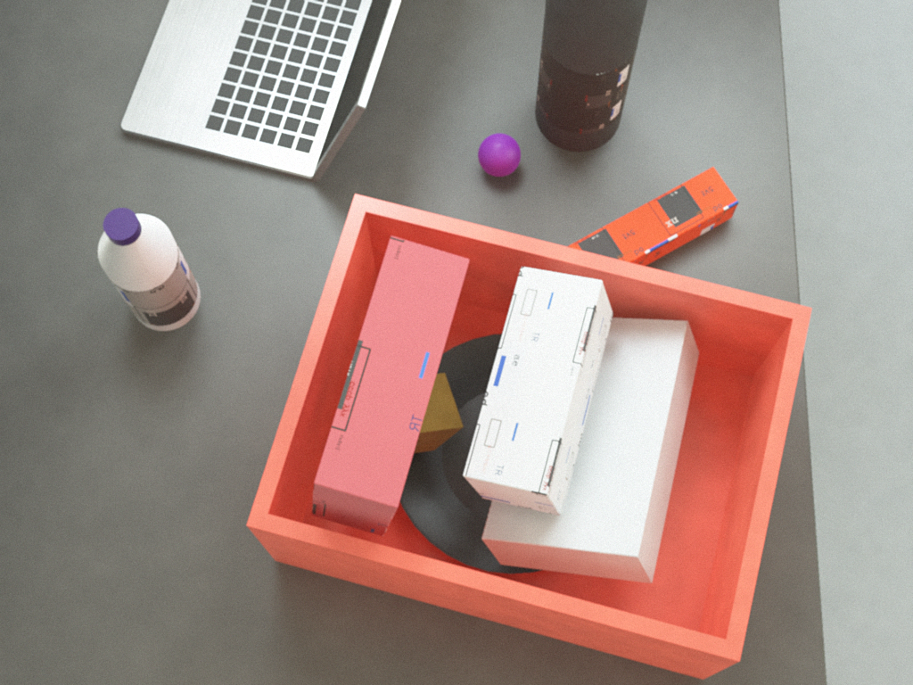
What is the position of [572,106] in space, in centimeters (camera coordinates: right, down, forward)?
(11.0, -22.4, 128.3)

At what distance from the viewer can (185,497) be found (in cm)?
126.0

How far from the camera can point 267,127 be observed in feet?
4.49

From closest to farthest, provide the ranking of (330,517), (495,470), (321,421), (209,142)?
(495,470)
(330,517)
(321,421)
(209,142)

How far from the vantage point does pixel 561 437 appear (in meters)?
1.06

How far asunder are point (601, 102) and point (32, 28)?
0.61 metres

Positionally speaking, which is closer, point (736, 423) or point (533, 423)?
point (533, 423)

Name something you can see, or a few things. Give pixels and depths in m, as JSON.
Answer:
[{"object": "bottle", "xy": [148, 269], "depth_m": 1.186}]

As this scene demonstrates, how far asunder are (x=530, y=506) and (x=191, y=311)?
405 millimetres

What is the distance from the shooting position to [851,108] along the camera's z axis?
2343mm

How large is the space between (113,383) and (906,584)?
133.1cm

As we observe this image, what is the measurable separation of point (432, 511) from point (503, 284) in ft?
0.71

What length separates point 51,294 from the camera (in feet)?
4.35

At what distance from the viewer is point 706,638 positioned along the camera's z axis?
104.8cm

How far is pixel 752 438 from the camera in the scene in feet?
3.90

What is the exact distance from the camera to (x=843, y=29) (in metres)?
2.39

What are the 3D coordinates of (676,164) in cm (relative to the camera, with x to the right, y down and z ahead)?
(22.2, -17.9, 136.4)

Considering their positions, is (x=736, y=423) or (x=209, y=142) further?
(x=209, y=142)
